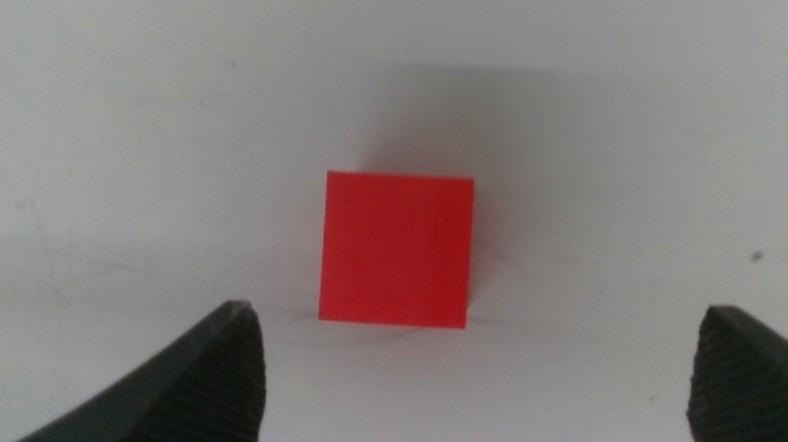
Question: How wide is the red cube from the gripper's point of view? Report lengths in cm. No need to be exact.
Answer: 4 cm

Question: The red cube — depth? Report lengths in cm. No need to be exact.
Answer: 20 cm

